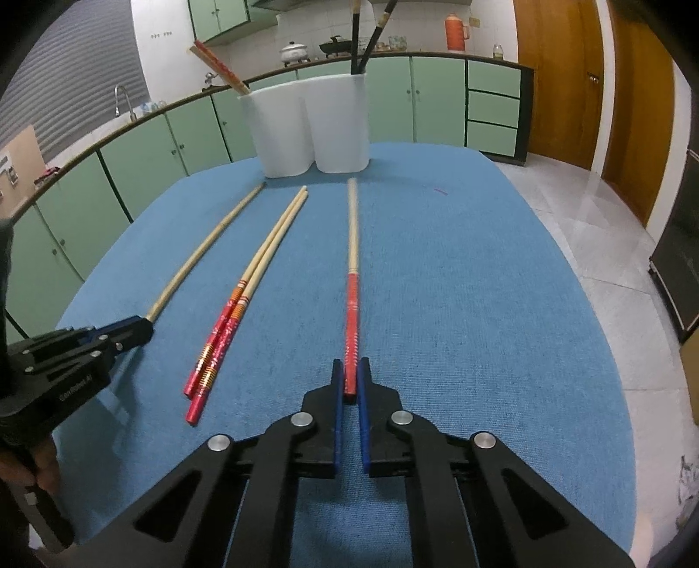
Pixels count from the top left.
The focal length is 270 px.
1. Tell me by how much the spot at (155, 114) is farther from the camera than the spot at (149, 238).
67.4 centimeters
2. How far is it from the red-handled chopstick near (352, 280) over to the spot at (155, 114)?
171.5 centimeters
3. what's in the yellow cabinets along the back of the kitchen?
the cabinets are actually green, and their doors are closed so i can't see inside.
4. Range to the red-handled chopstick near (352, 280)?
16.7 centimeters
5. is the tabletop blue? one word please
yes
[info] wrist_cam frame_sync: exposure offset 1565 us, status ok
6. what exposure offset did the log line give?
1565 us
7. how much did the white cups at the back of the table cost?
can't tell from the photo
